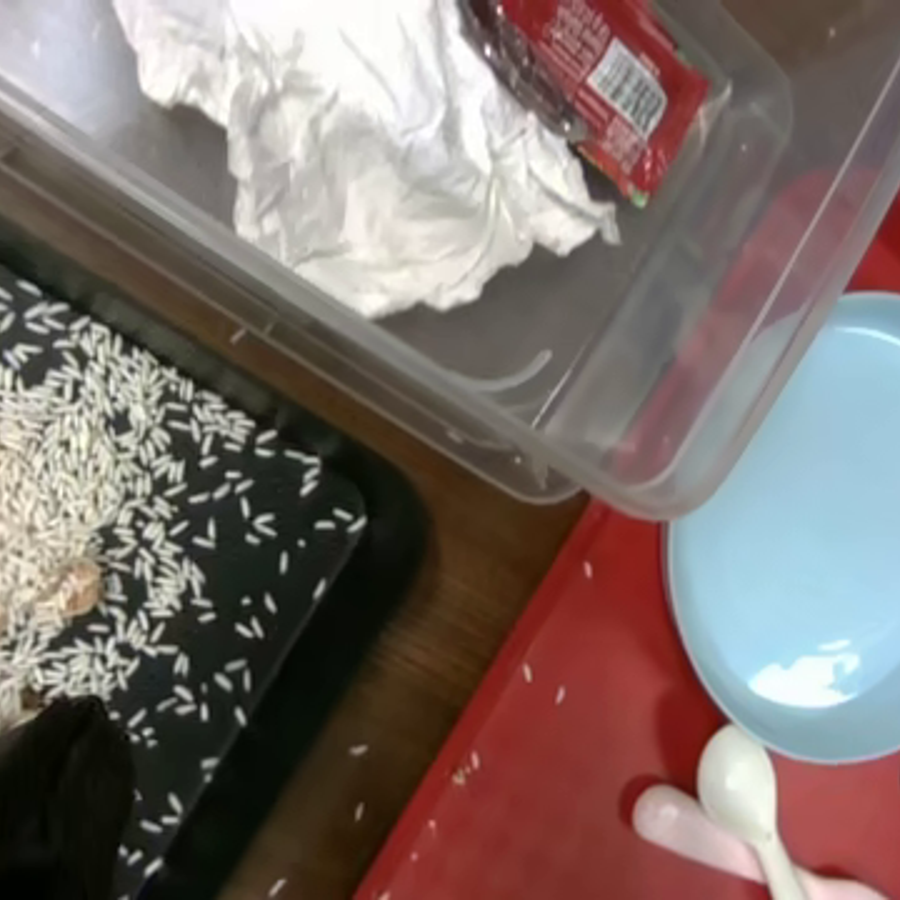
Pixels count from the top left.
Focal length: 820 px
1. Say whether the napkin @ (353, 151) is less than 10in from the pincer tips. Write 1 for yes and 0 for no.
1
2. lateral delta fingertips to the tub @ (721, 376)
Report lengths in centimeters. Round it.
Right 5cm.
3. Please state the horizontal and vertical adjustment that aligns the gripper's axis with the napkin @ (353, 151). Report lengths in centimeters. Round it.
Left 5cm, up 5cm.
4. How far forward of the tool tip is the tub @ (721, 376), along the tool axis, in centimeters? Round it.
12cm.
